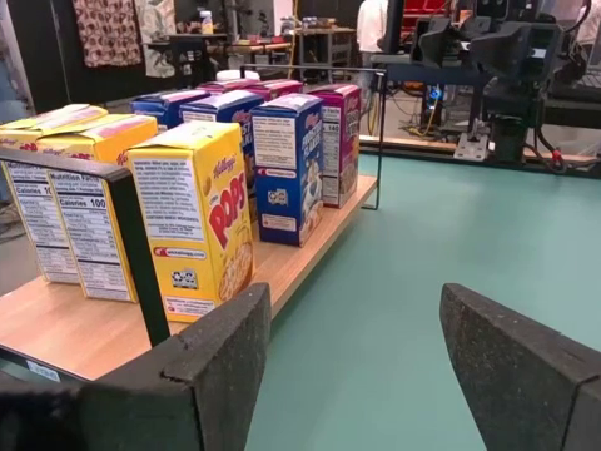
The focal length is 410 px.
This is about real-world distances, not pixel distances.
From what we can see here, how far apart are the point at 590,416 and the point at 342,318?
30.1 centimetres

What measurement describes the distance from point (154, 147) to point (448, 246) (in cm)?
33.9

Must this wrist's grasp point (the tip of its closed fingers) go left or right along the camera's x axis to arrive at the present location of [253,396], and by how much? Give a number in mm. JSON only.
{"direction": "left", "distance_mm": 26}

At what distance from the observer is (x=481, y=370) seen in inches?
3.20

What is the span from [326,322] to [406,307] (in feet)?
0.245

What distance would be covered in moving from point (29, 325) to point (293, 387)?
0.187m

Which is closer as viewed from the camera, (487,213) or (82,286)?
(82,286)

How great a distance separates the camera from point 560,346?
0.067m

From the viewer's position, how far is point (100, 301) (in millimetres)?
306

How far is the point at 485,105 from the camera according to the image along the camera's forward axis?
0.650 metres

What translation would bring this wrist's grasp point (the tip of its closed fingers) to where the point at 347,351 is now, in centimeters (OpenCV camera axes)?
(2.2, 7.8, 20.6)

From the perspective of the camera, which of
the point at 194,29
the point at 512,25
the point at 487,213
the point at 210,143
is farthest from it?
the point at 194,29

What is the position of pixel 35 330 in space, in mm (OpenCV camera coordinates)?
(-179, 71, 281)

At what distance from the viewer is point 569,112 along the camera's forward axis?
870mm

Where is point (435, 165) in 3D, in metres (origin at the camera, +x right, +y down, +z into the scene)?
(0.233, -0.102, 0.688)

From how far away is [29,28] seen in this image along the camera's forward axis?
14.233ft

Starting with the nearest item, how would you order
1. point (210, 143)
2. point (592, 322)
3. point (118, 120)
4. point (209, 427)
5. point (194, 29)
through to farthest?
1. point (209, 427)
2. point (210, 143)
3. point (118, 120)
4. point (592, 322)
5. point (194, 29)

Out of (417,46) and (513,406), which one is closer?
(513,406)

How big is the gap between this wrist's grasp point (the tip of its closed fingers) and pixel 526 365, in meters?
0.048

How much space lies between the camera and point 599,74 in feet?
3.670

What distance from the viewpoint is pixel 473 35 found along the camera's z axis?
508mm

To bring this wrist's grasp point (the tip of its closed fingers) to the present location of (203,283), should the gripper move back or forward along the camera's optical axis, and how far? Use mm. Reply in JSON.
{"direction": "forward", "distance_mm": 151}

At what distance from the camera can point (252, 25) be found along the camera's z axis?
4.224 meters

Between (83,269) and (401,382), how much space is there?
24.2 centimetres

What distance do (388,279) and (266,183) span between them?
6.07 inches

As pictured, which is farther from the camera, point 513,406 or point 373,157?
point 373,157

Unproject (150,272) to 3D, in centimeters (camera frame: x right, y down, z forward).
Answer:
(-6.3, 2.0, 17.6)
